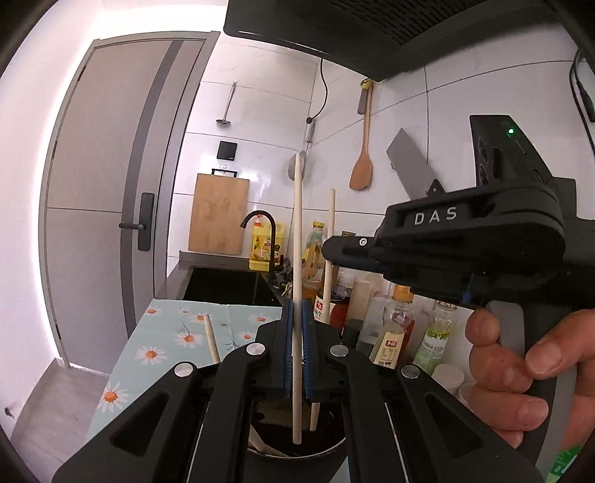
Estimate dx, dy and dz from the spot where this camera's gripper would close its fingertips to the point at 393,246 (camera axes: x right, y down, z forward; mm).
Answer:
(50, -36, -16)

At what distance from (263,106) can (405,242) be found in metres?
1.171

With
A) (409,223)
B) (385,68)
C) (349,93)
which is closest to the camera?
(409,223)

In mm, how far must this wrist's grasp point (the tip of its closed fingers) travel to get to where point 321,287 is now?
417

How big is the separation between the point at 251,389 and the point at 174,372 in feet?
0.089

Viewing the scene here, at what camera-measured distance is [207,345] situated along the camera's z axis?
1.340 feet

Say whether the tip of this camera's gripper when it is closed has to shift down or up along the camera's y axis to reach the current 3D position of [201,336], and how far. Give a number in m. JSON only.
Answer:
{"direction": "down", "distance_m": 0.154}

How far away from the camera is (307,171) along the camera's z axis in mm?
1012

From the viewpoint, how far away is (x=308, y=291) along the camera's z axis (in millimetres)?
622

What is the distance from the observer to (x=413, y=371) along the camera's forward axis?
2.52 inches

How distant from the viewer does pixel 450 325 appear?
284mm

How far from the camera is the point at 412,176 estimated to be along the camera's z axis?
0.419 meters

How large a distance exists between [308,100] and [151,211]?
997 millimetres

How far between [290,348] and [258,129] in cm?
113.8

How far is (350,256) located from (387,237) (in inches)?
1.94

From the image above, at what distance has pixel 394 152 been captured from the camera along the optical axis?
1.541ft

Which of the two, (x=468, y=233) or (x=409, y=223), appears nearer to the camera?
(x=468, y=233)

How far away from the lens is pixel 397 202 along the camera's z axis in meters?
0.479

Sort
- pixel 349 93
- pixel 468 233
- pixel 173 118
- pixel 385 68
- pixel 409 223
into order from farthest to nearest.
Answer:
pixel 173 118 → pixel 349 93 → pixel 385 68 → pixel 409 223 → pixel 468 233

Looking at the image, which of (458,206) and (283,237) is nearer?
(458,206)

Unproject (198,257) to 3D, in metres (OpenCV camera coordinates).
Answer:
(-0.470, 0.042, 1.004)

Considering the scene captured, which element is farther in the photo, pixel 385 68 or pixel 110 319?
pixel 110 319

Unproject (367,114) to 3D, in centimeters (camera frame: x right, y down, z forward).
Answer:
(20.1, -39.7, 57.4)

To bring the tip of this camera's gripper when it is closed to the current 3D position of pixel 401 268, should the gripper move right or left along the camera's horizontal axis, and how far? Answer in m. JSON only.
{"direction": "right", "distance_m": 0.068}

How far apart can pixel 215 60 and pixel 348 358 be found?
54.46 inches

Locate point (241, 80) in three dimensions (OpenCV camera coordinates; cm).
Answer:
(-29.7, -87.3, 92.7)

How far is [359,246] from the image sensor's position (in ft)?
0.459
